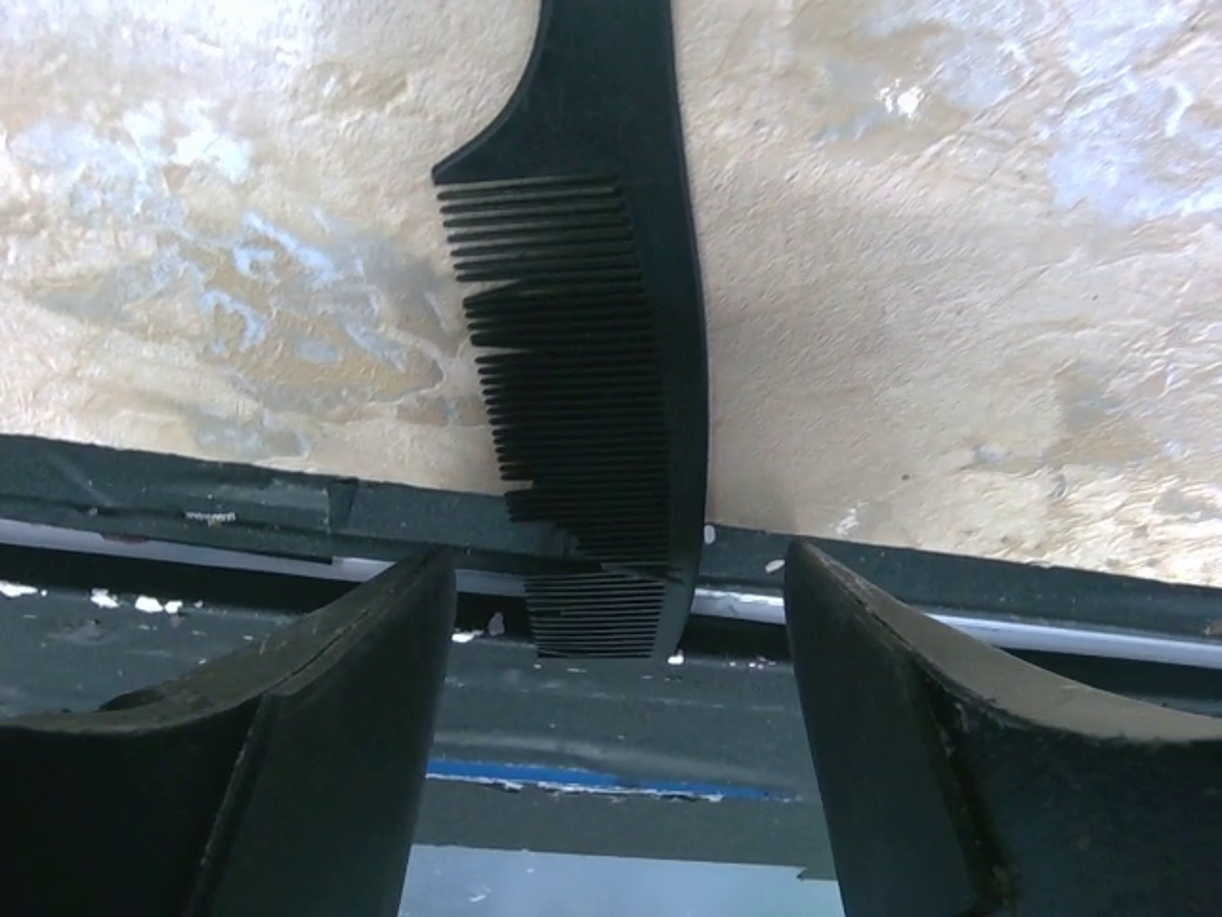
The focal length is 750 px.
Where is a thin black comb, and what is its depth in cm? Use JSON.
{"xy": [566, 205], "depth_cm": 10.0}
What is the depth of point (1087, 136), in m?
0.095
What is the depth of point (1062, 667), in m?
0.190
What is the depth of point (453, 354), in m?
0.117
